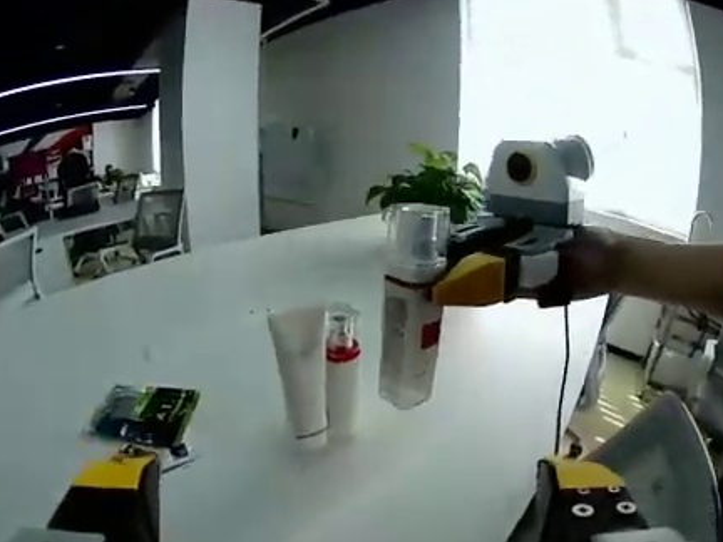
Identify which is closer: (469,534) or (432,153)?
(469,534)

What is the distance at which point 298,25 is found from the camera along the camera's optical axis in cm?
316.3

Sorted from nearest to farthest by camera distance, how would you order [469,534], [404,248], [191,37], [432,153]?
[404,248]
[469,534]
[432,153]
[191,37]

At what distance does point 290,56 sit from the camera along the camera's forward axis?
3.325 meters

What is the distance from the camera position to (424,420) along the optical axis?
0.432 metres

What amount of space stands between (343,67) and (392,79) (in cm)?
58.3

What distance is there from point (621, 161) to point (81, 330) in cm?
272.1

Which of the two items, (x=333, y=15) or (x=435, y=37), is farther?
(x=333, y=15)

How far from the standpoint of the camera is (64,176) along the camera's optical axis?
2.802m

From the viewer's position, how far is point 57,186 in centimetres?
274.9

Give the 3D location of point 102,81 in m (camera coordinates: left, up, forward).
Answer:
(4.014, 3.163, 3.868)

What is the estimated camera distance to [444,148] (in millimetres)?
2551

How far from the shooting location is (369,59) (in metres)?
2.758

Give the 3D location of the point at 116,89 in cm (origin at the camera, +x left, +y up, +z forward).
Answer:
(411.6, 325.6, 437.7)

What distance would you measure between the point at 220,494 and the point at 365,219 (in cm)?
143.6

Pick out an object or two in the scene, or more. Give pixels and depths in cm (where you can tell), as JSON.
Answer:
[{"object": "flat dark packet", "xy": [146, 412], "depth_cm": 40.0}, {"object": "white tapered tube", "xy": [300, 372], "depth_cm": 32.9}, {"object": "slim red-collared bottle", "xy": [342, 370], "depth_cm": 36.0}, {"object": "clear bottle", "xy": [412, 310]}]

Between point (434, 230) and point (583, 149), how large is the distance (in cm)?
15.7

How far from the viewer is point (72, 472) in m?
0.272
